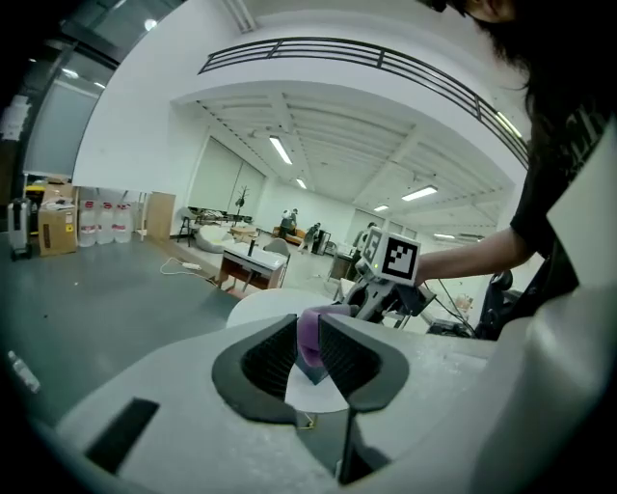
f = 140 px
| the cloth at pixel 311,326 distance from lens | 7.2in. |
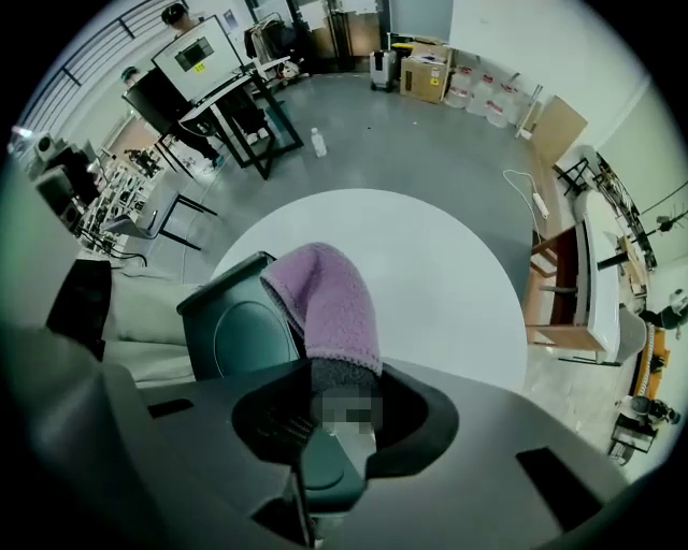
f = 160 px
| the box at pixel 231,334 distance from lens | 4.8in. |
